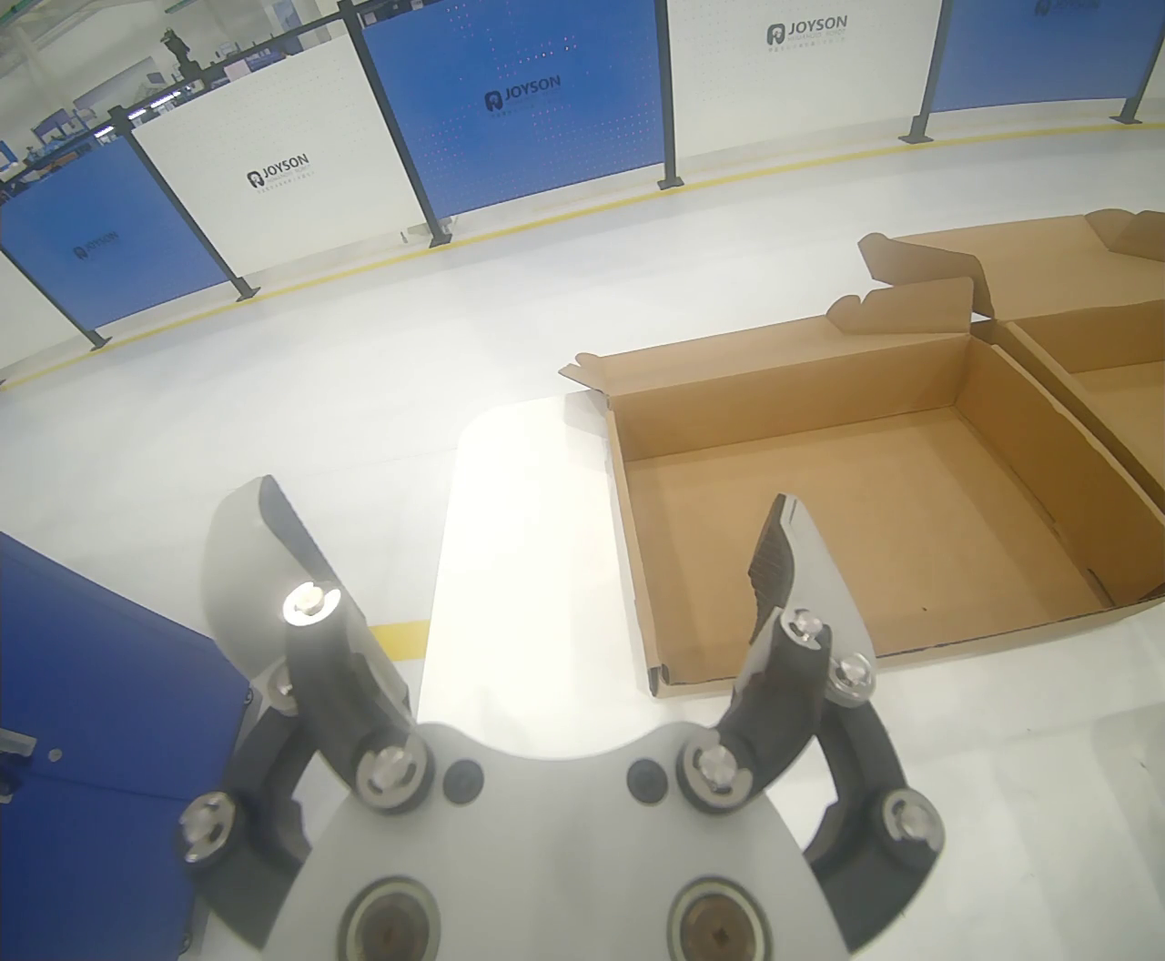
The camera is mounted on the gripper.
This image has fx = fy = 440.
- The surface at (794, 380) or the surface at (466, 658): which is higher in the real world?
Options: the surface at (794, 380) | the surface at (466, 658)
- the surface at (794, 380)
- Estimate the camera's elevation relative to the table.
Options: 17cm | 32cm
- 32cm
